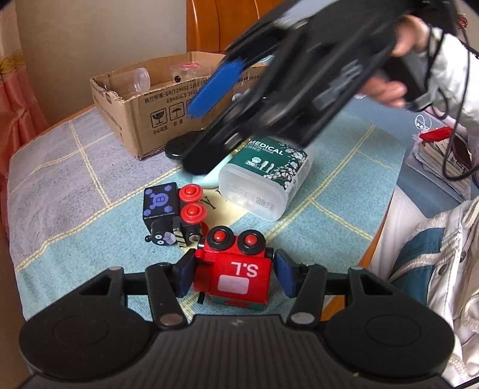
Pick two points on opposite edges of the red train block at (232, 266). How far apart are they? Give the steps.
True size ≈ 4.6 cm
Edges: (227, 305), (236, 236)
Size in the image = √((236 - 227)² + (305 - 236)²) = 70 px
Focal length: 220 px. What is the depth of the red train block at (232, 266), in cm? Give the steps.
Distance = focal length · true size / size in the image = 220 · 4.6 / 70 = 14.5 cm
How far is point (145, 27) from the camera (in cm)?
69.5
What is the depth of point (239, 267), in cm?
13.3
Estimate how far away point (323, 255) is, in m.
0.17
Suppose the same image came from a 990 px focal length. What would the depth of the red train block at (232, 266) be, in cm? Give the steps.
Distance = focal length · true size / size in the image = 990 · 4.6 / 70 = 65.1 cm
